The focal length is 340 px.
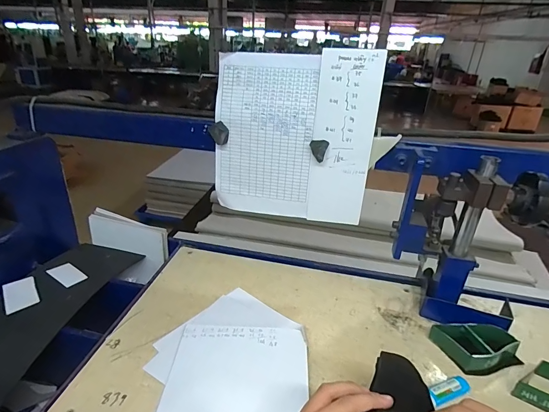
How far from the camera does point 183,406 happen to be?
0.44 metres

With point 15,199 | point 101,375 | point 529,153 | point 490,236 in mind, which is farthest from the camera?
point 490,236

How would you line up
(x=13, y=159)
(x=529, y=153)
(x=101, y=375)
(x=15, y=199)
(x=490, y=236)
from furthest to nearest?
(x=490, y=236)
(x=15, y=199)
(x=13, y=159)
(x=529, y=153)
(x=101, y=375)

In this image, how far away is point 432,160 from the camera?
562mm

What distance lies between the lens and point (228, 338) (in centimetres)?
54.1

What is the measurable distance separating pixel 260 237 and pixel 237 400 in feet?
4.09

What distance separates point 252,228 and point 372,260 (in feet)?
2.05

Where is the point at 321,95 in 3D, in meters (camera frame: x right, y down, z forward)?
(0.078, -0.185, 0.571)

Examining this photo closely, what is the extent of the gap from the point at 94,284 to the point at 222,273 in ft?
0.83

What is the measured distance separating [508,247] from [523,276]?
0.13 m

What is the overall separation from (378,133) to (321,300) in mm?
325

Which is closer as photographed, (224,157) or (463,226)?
(463,226)

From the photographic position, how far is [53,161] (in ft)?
2.54

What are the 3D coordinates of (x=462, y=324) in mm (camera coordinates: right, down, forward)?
(315, 198, 579)

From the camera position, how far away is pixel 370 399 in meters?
0.36

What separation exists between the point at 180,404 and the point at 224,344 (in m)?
0.11

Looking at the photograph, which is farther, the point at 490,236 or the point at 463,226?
the point at 490,236

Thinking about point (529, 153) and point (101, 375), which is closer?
point (101, 375)

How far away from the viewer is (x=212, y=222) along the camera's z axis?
1.72m

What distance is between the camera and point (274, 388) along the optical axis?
467mm

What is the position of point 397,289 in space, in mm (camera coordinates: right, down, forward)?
(250, 169, 696)

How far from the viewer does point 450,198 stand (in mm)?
538

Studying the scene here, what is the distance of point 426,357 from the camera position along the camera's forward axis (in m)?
0.56
